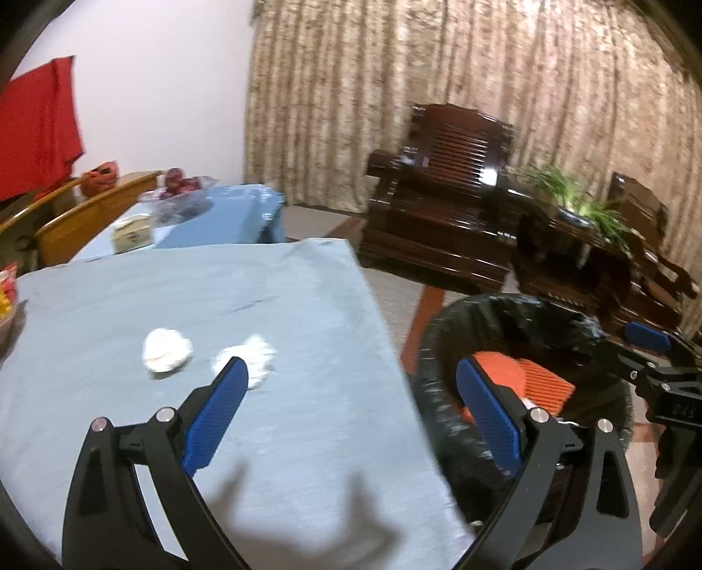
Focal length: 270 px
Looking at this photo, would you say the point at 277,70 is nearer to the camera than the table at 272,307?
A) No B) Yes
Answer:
A
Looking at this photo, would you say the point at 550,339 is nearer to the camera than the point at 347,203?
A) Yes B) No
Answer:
A
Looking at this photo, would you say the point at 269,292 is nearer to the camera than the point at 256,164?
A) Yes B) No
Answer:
A
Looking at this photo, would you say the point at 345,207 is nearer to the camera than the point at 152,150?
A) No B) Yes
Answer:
A
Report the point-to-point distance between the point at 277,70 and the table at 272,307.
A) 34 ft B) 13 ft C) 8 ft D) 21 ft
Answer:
C
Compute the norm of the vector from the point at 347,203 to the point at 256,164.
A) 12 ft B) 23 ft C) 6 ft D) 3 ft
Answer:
D
